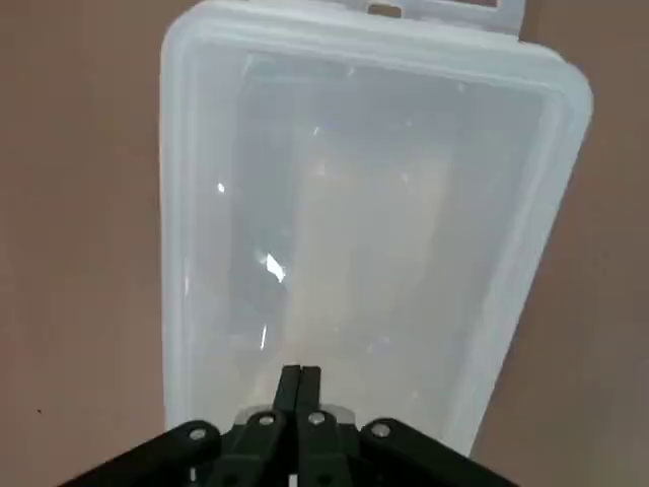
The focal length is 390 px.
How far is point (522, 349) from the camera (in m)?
0.307
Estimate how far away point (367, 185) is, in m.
0.254
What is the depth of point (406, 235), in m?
0.265
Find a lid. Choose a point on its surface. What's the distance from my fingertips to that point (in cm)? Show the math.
Where the fingertips would meet: at (304, 382), depth ≈ 15.6 cm
Lid: at (355, 223), depth ≈ 26.3 cm
Forward = object depth - fingertip depth = 26.3 - 15.6 = 10.7 cm
Right of the fingertips ≈ 2.8 cm
Down from the fingertips ≈ -6.9 cm
Distance = √(forward² + right² + down²) = √(10.7² + 2.8² + (-6.9)²) = 13.0 cm
